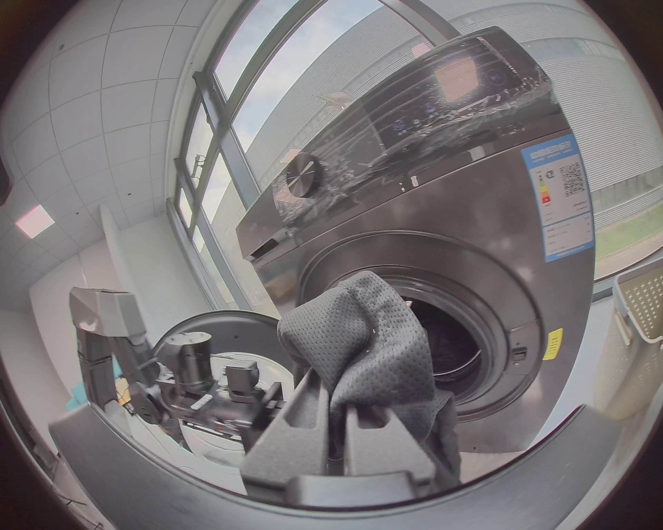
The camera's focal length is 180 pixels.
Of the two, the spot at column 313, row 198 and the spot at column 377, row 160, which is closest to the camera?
the spot at column 377, row 160
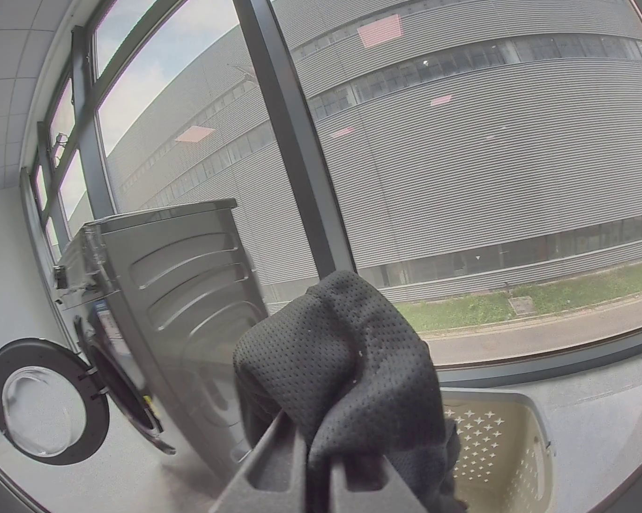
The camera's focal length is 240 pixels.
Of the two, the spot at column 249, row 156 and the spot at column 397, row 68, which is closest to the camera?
the spot at column 397, row 68
